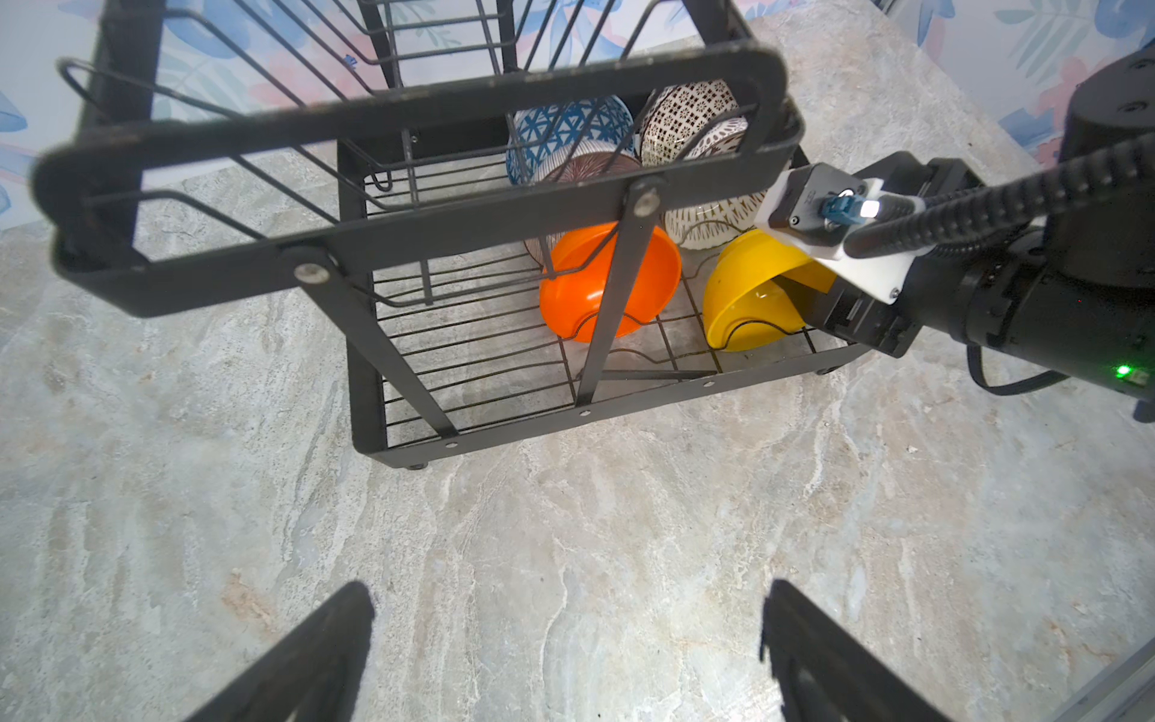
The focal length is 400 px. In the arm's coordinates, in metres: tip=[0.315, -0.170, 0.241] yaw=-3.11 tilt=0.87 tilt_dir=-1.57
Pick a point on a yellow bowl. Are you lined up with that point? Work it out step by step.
Yellow bowl: pixel (755, 266)
Going straight down, the gripper lands at: (554, 570)
Offset right in the image: about 0.146 m
Offset up in the image: about 0.189 m
Image right, in the arm's axes = (cos(yaw), sin(yaw)) = (cos(-3.11), sin(-3.11)) = (-1.000, -0.032)
Image up, in the arm's axes = (-sin(yaw), cos(yaw)) = (0.032, -1.000)
Move = offset right * image right + offset up * image up = 0.146 * (-1.000, -0.032) + 0.189 * (0.032, -1.000) = (-0.140, -0.194) m
Goal = tip + move = (0.315, -0.170) + (-0.140, -0.194) = (0.175, -0.364) m
Length of the move = sqrt((-0.140)^2 + (-0.194)^2) = 0.239 m
Lined up (within 0.02 m)? 0.239 >= 0.02, so no
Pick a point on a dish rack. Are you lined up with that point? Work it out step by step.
Dish rack: pixel (399, 246)
Going straight down, the gripper lands at: (554, 570)
Offset right in the image: about -0.047 m
Offset up in the image: about 0.087 m
Image right, in the arm's axes = (cos(yaw), sin(yaw)) = (cos(-3.11), sin(-3.11)) = (-1.000, -0.032)
Image up, in the arm's axes = (-sin(yaw), cos(yaw)) = (0.032, -1.000)
Move = offset right * image right + offset up * image up = -0.047 * (-1.000, -0.032) + 0.087 * (0.032, -1.000) = (0.050, -0.085) m
Goal = tip + move = (0.315, -0.170) + (0.050, -0.085) = (0.365, -0.255) m
Length of the move = sqrt(0.050^2 + (-0.085)^2) = 0.099 m
Lined up (within 0.02 m)? 0.099 >= 0.02, so no
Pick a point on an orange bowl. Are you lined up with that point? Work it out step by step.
Orange bowl: pixel (571, 294)
Going straight down, the gripper lands at: (554, 570)
Offset right in the image: about 0.013 m
Offset up in the image: about 0.191 m
Image right, in the arm's axes = (cos(yaw), sin(yaw)) = (cos(-3.11), sin(-3.11)) = (-1.000, -0.032)
Image up, in the arm's axes = (-sin(yaw), cos(yaw)) = (0.032, -1.000)
Move = offset right * image right + offset up * image up = 0.013 * (-1.000, -0.032) + 0.191 * (0.032, -1.000) = (-0.007, -0.191) m
Goal = tip + move = (0.315, -0.170) + (-0.007, -0.191) = (0.308, -0.361) m
Length of the move = sqrt((-0.007)^2 + (-0.191)^2) = 0.191 m
Lined up (within 0.02 m)? 0.191 >= 0.02, so no
